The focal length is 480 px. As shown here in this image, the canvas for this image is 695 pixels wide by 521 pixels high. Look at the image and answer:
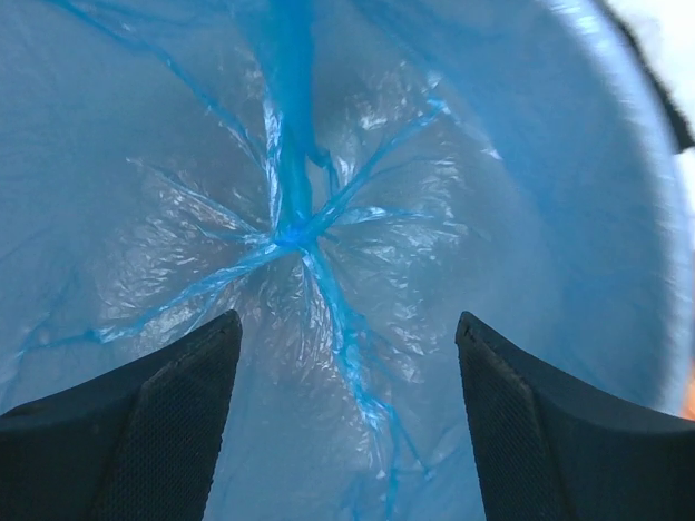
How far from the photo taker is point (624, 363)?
140mm

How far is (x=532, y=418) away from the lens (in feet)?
0.255

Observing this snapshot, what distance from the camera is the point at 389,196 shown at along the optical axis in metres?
0.249

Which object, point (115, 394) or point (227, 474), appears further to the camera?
point (227, 474)

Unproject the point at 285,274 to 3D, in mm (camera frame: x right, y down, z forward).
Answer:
(-34, 8, 267)

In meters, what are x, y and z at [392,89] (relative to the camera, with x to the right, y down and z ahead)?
(0.022, -0.081, 0.224)

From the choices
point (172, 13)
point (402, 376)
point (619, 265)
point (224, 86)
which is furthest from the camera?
point (402, 376)

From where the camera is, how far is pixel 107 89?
215 millimetres

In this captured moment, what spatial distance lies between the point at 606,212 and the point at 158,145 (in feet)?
0.667

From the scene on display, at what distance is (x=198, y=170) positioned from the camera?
0.253 metres

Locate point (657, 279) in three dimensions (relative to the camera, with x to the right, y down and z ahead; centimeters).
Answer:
(8.4, 0.5, 12.5)

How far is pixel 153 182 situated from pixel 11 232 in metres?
0.066

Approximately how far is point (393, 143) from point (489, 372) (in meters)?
0.158

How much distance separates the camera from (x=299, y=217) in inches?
10.31

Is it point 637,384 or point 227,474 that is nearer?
point 637,384

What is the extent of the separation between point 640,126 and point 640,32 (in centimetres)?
18.1

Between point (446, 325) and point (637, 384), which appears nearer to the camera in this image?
point (637, 384)

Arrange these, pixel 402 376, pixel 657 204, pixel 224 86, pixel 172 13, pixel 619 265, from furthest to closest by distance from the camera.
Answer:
pixel 402 376
pixel 224 86
pixel 172 13
pixel 619 265
pixel 657 204

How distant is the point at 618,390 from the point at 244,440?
18.2 centimetres

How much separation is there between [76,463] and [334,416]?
0.203 metres

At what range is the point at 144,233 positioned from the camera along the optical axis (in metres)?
0.248

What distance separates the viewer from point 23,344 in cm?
21.1

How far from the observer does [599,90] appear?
119 mm
